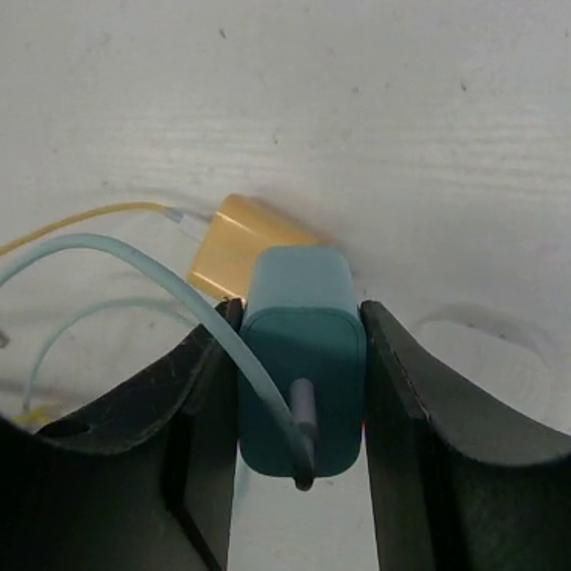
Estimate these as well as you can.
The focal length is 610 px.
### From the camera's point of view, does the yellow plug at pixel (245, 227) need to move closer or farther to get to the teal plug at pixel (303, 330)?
Closer.

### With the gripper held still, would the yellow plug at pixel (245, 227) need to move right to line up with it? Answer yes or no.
Yes.

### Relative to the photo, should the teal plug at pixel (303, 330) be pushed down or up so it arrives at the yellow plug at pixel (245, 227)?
Up.

